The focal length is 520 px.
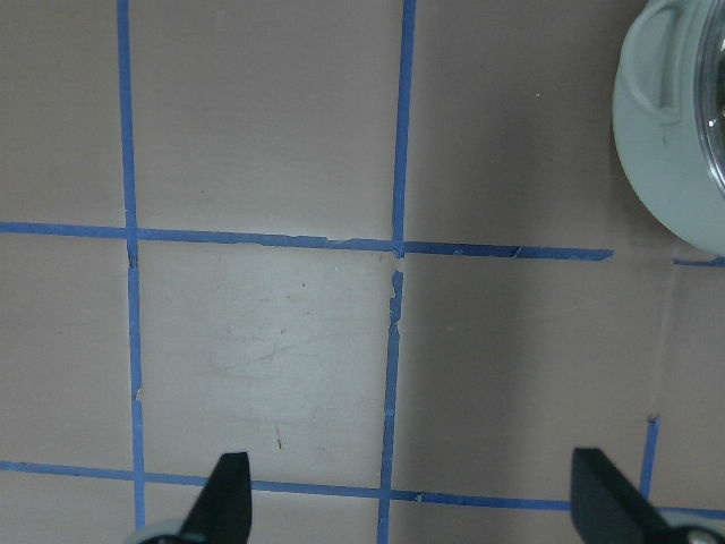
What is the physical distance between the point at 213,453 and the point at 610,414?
37.1 cm

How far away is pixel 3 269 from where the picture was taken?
0.480 metres

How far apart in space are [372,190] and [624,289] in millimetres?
235

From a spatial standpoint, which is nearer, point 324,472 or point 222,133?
point 222,133

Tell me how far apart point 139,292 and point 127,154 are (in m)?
0.123

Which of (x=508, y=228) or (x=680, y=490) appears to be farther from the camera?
(x=680, y=490)

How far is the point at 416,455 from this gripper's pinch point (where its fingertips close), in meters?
0.351

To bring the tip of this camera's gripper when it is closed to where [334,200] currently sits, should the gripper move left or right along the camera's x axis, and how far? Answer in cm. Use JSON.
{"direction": "left", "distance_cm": 4.0}

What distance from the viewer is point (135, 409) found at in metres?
0.498

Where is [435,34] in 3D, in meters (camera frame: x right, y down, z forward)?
(0.055, -0.192, 0.426)

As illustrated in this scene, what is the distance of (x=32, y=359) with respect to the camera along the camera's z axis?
0.495 meters

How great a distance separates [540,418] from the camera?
18.82 inches

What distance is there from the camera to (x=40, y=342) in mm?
491

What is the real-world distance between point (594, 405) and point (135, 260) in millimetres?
434

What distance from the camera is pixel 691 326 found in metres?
0.456

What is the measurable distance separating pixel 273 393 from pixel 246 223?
0.159 m

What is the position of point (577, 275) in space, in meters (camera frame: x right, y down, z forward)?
(0.181, 0.004, 0.454)

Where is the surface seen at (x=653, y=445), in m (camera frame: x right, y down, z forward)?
(0.261, 0.160, 0.477)

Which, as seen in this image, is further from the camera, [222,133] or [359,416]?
[359,416]

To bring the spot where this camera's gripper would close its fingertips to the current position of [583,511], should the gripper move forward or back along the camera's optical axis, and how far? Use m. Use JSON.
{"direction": "back", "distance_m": 0.023}

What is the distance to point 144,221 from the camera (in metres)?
0.466

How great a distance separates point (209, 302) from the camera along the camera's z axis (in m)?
0.475

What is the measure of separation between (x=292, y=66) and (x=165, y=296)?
23.2 centimetres

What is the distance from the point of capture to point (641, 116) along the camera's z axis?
0.368 m

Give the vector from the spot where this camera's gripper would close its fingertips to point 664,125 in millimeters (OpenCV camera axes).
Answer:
(186, -155, 187)
